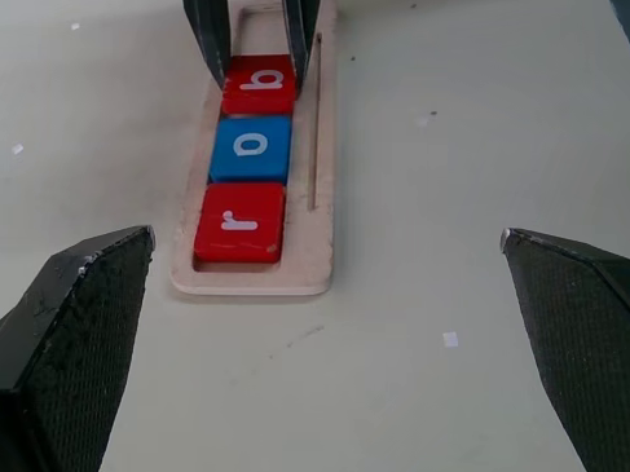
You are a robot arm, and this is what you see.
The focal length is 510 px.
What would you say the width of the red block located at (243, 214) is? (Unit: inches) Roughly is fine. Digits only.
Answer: 1
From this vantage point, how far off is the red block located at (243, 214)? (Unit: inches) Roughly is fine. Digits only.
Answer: 7
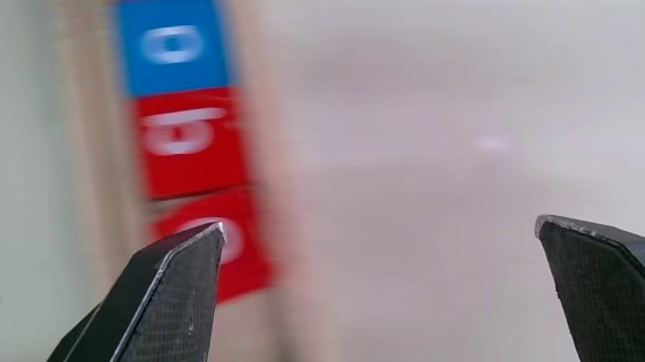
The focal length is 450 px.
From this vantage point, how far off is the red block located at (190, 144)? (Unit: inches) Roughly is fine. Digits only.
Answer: 5
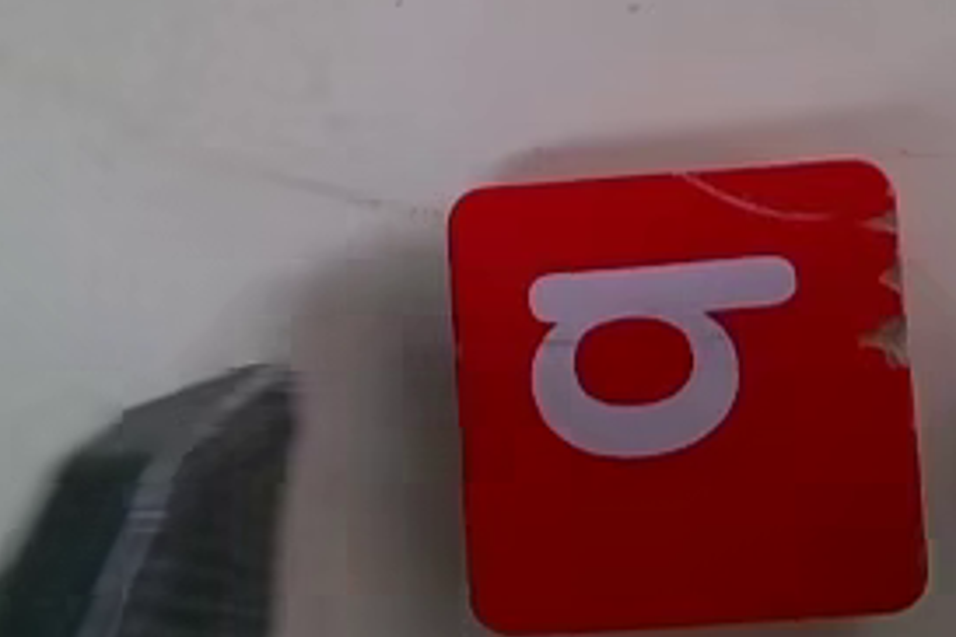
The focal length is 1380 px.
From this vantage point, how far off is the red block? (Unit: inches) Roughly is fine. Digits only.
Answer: 4
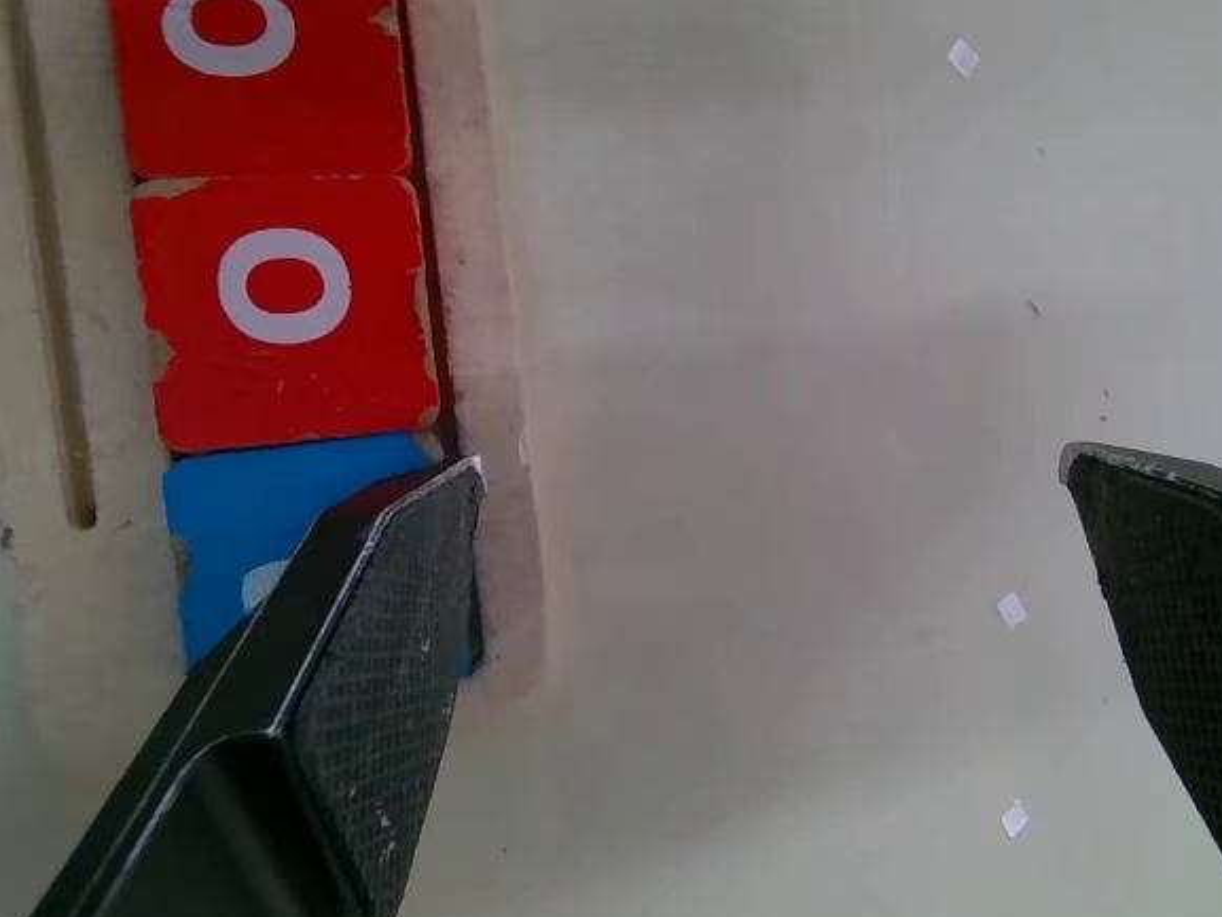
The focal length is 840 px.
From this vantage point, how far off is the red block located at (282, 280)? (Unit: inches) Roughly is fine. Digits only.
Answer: 4
